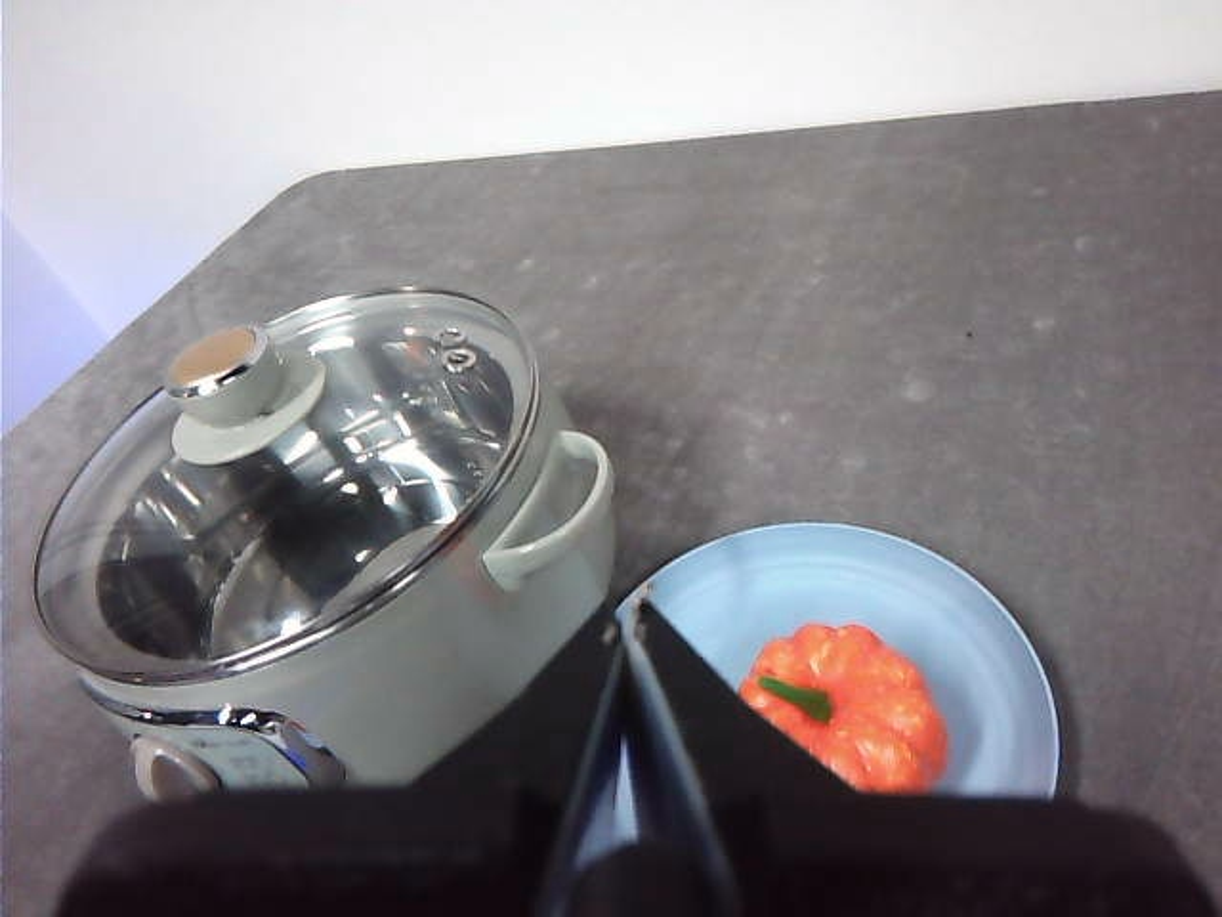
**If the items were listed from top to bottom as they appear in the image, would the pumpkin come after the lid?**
Yes.

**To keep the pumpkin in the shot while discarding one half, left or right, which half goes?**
Left.

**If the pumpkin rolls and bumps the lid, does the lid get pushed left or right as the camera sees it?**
Left.

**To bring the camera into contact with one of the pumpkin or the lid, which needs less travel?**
The pumpkin.

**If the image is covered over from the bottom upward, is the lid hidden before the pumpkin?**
No.

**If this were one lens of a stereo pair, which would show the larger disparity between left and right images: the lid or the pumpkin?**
The pumpkin.

